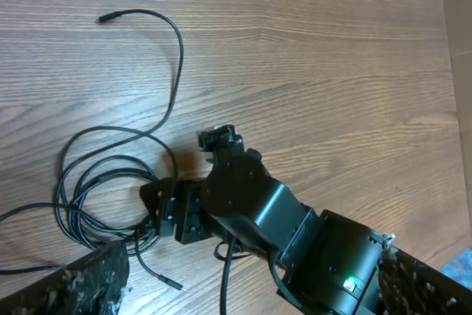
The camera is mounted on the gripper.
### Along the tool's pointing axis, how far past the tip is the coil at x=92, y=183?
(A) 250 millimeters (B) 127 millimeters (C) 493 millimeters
A

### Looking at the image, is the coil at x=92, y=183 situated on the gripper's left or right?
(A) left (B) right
A

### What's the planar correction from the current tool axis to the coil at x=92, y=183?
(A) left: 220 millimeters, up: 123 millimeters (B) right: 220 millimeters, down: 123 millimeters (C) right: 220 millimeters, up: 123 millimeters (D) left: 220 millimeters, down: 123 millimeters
D

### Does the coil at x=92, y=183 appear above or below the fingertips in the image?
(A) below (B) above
B

